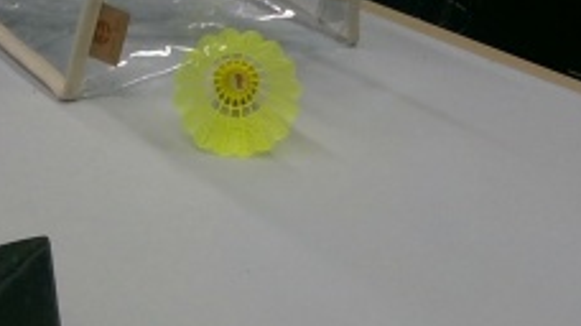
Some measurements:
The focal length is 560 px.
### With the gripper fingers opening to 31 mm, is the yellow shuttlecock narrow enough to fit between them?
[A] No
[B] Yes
A

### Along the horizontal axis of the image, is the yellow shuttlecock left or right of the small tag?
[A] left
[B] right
B

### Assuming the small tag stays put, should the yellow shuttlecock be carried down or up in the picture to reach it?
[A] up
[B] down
A

